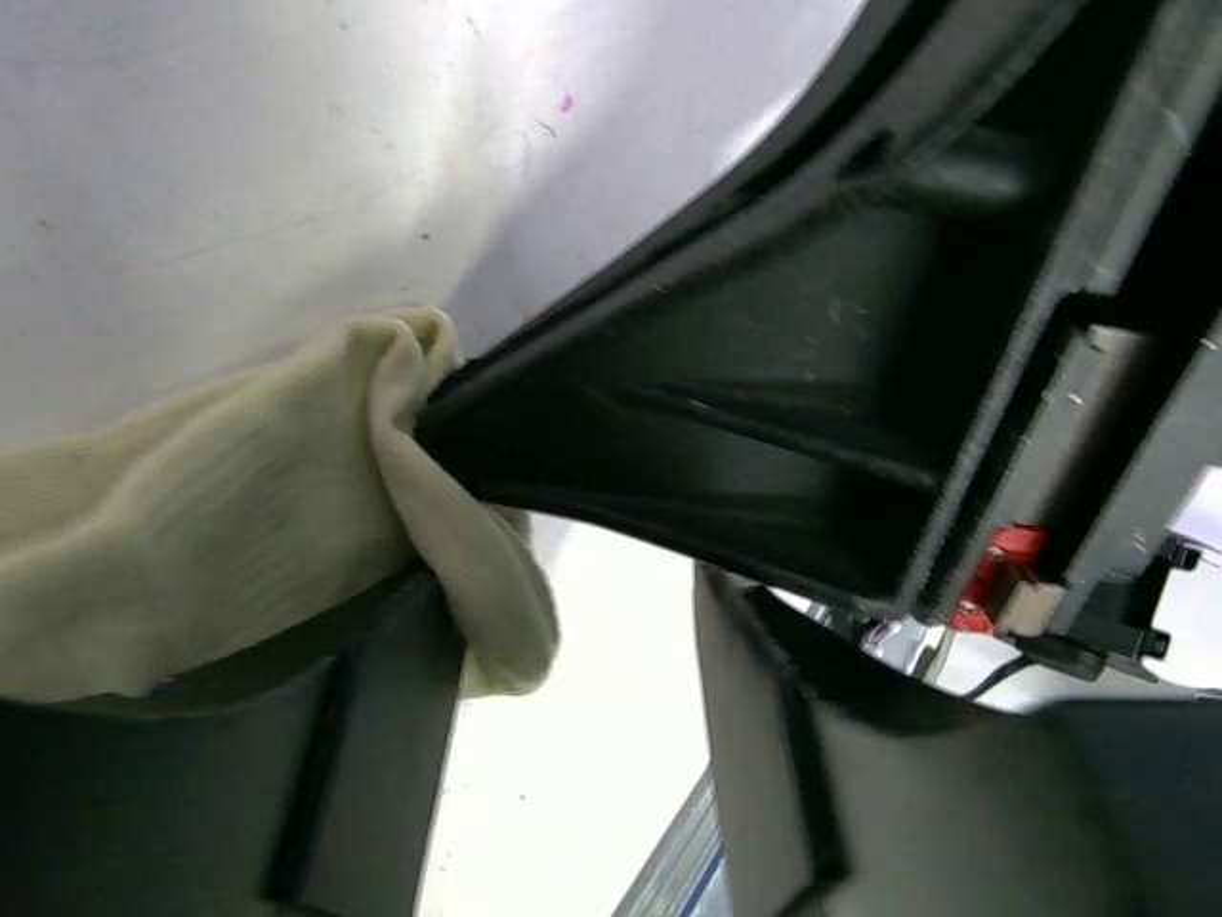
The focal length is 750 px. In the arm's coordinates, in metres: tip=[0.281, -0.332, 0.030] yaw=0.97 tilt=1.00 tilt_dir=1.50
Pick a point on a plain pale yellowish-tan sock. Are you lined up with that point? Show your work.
Plain pale yellowish-tan sock: pixel (172, 535)
Spot straight below the gripper: (500, 519)
Gap right in the image ≈ -0.066 m
Gap up in the image ≈ 0.030 m (as if seen from straight overhead; perspective puts the point's pixel below the landing spot)
Image right, in the arm's axes = (cos(yaw), sin(yaw)) = (cos(0.97), sin(0.97)) = (0.565, 0.825)
Image up, in the arm's axes = (-sin(yaw), cos(yaw)) = (-0.825, 0.565)
Move = gap right * image right + gap up * image up = -0.066 * (0.565, 0.825) + 0.030 * (-0.825, 0.565) = (-0.062, -0.038) m
New position = tip + move = (0.281, -0.332) + (-0.062, -0.038) = (0.219, -0.370) m
Distance to move = sqrt((-0.062)^2 + (-0.038)^2) = 0.073 m
Lined up (within 0.02 m)? 0.073 >= 0.02, so no
